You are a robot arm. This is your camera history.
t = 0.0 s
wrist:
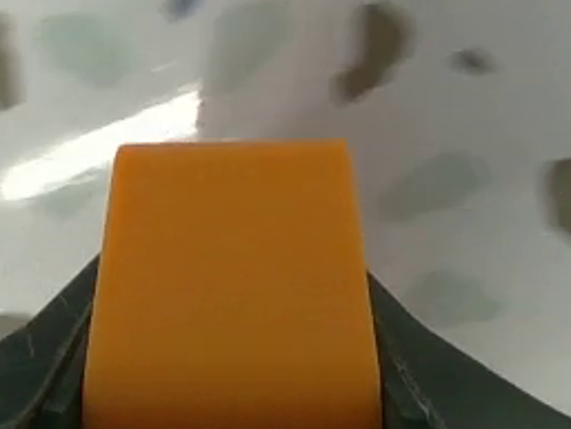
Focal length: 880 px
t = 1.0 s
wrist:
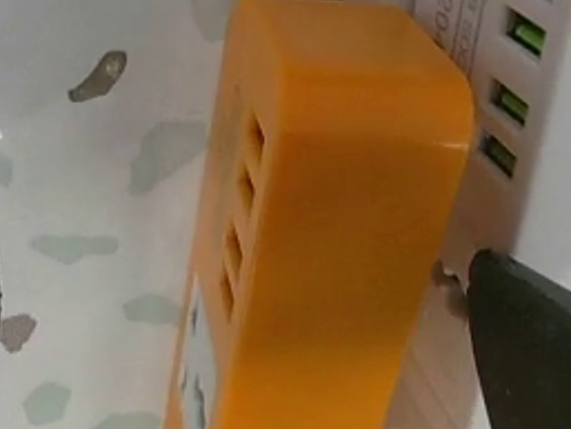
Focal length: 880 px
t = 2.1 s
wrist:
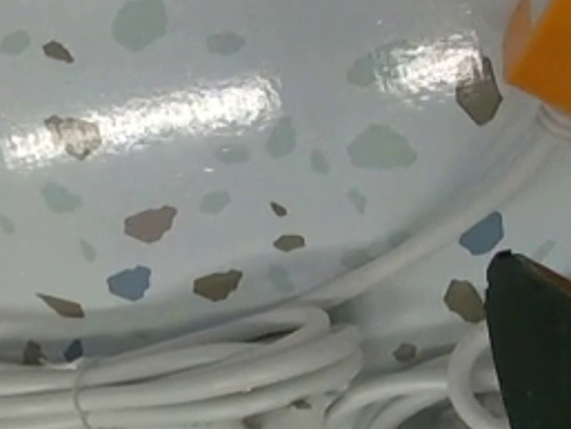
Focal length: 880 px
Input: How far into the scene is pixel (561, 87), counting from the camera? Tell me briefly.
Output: Approximately 196 mm.
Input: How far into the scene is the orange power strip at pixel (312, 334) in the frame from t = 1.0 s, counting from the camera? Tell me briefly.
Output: 148 mm.
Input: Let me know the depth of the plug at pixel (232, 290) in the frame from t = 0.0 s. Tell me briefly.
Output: 100 mm from the camera.
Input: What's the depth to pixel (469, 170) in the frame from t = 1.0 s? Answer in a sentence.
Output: Pixel (469, 170) in the frame from t = 1.0 s sits about 155 mm away.
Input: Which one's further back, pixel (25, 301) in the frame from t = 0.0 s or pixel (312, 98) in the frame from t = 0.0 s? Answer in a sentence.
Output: The farther one is pixel (25, 301) in the frame from t = 0.0 s.
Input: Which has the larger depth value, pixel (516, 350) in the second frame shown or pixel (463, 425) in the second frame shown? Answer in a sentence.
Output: Pixel (463, 425) in the second frame shown is the farther one.
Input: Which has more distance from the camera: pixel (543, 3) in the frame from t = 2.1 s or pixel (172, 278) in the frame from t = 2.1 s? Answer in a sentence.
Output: My answer is pixel (172, 278) in the frame from t = 2.1 s.
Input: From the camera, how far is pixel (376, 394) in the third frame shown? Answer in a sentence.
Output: It's about 299 mm away.
